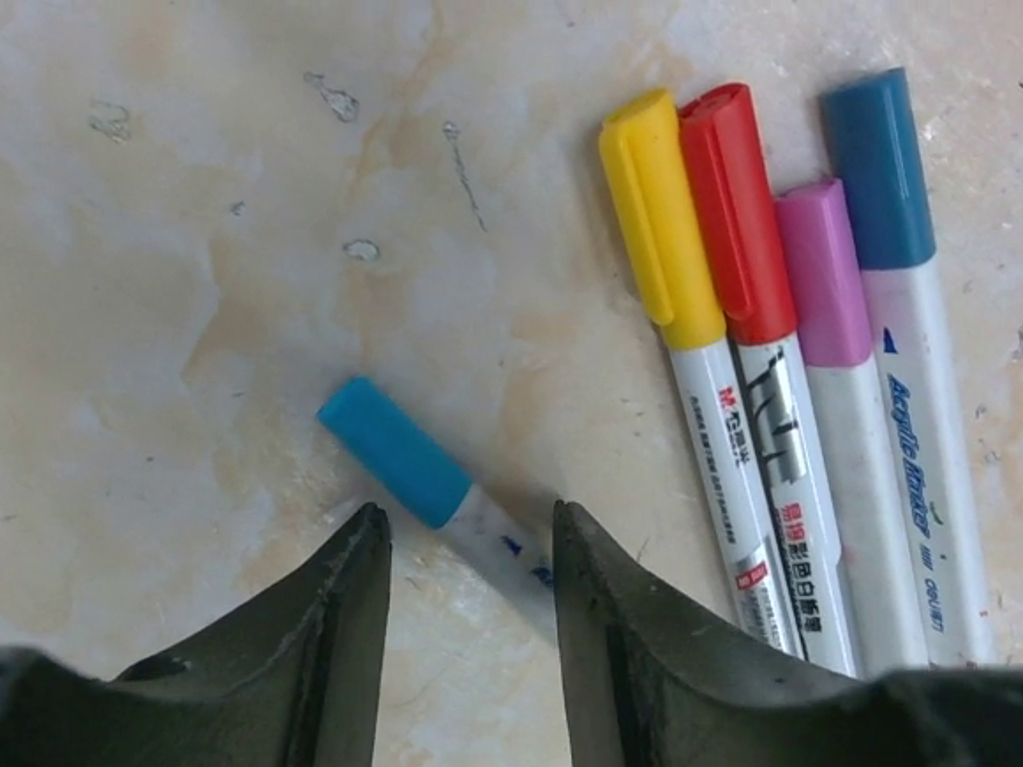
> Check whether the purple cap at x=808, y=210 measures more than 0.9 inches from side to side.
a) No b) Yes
a)
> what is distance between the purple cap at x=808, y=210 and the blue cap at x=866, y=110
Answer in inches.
0.7 inches
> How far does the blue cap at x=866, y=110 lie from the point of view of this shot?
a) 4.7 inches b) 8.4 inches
a)
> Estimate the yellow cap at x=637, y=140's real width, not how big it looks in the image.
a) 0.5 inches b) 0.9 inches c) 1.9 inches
a)
